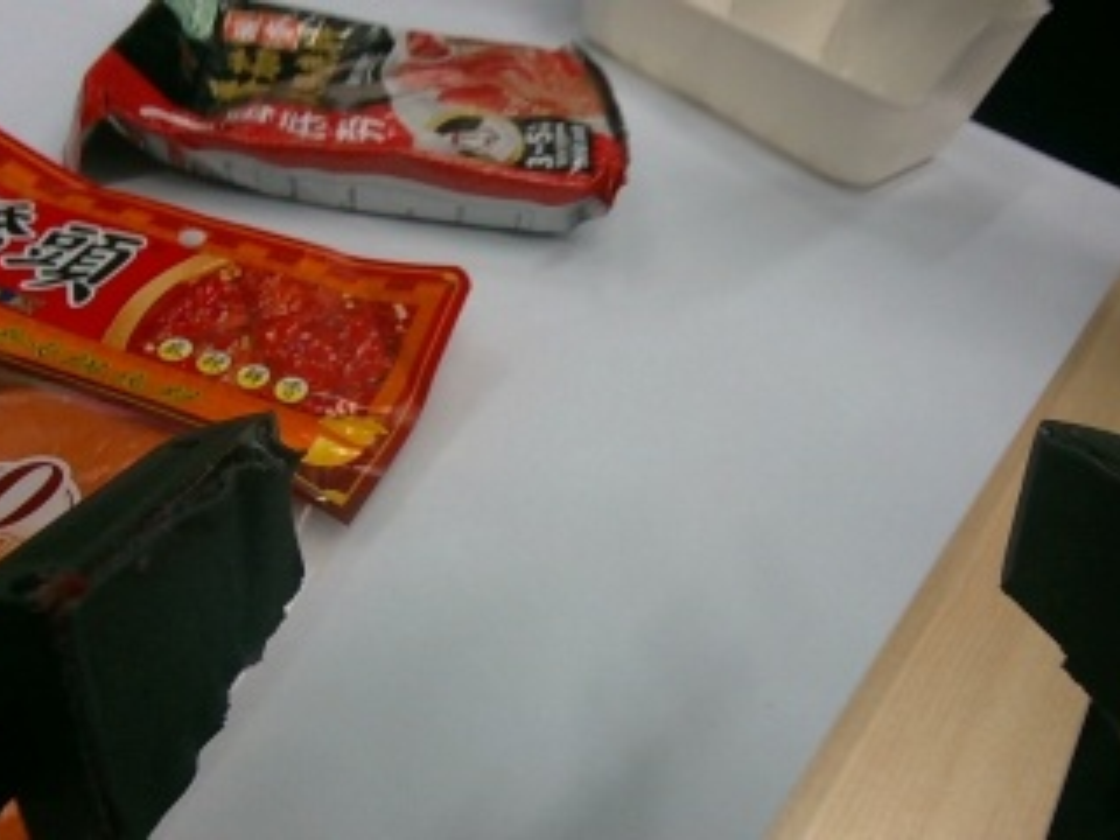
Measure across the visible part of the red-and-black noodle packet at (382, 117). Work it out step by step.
Physical size ≈ 18.7 cm
Endpoints: (91, 71), (623, 156)
Apparent size = √((623 - 91)² + (156 - 71)²) = 539 px
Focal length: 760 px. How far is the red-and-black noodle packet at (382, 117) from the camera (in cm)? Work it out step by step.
Distance = focal length · physical size / apparent size = 760 · 18.7 / 539 = 26.4 cm
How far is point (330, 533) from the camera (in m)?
0.189
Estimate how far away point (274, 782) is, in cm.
14.7
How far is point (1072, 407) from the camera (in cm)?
33.2
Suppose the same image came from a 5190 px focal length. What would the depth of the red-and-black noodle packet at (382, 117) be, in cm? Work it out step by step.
Distance = focal length · physical size / apparent size = 5190 · 18.7 / 539 = 180.1 cm
